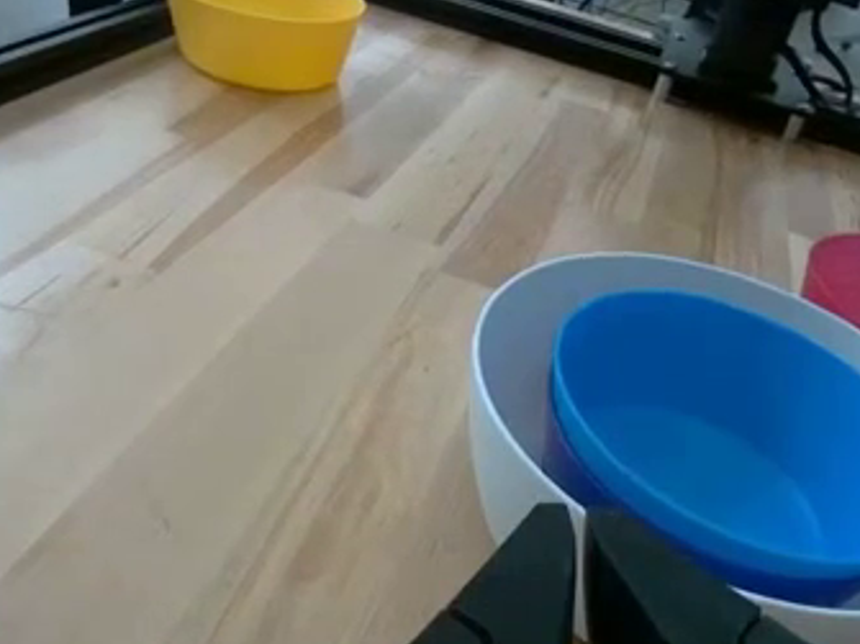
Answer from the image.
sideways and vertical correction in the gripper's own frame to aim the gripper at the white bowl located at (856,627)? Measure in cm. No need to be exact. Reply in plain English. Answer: The alignment correction needed for the white bowl located at (856,627) in the tool frame is 7 cm right and 6 cm down.
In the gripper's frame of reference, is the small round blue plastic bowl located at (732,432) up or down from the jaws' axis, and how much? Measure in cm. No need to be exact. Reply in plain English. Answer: The gripper's vertical error to the small round blue plastic bowl located at (732,432), expressed in its own frame, is 6 cm down.
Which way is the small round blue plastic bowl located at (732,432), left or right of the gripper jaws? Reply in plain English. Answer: In this image, the small round blue plastic bowl located at (732,432) sits on the gripper's right.
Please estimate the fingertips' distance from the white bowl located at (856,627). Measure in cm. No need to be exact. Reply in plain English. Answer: The white bowl located at (856,627) lies roughly 11 cm from the fingertips.
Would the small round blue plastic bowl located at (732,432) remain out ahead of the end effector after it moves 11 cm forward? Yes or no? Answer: yes
